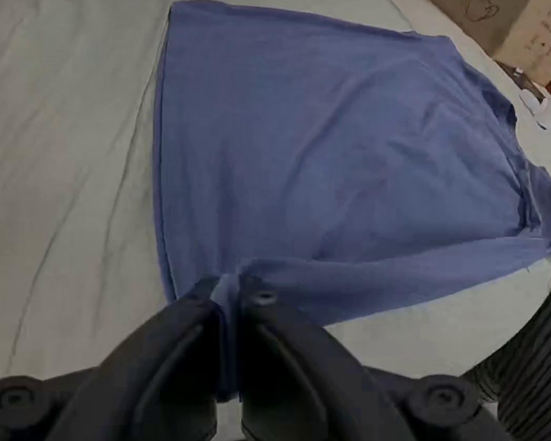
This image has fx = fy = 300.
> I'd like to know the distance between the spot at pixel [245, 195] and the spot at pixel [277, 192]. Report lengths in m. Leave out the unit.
0.029
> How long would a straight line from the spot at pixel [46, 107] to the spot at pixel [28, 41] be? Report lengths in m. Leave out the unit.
0.156
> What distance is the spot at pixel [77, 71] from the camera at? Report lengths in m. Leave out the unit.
0.248
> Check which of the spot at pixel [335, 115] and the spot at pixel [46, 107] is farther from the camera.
spot at pixel [335, 115]
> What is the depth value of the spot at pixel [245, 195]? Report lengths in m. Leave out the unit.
0.241
